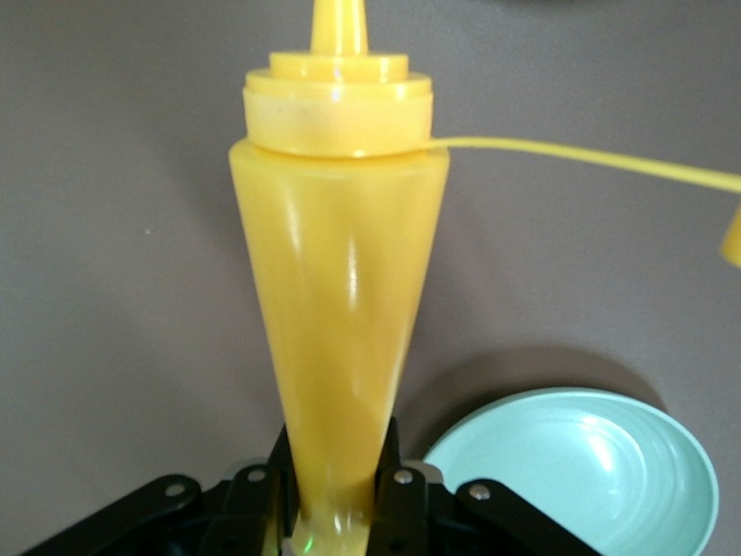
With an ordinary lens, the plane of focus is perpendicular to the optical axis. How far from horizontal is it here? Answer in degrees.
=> 20°
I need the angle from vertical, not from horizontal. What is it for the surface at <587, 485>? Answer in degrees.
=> 89°
